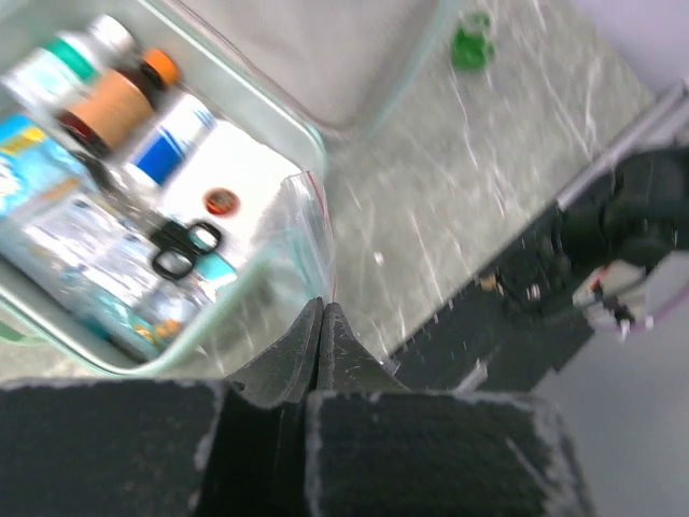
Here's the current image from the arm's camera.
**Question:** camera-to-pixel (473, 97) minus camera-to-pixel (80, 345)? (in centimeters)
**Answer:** 20.2 cm

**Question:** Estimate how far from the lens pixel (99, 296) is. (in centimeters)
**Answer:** 31.4 cm

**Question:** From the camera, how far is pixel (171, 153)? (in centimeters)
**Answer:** 34.3 cm

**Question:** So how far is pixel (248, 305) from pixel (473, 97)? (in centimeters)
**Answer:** 32.9 cm

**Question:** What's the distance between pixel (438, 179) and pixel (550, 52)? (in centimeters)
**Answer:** 23.9 cm

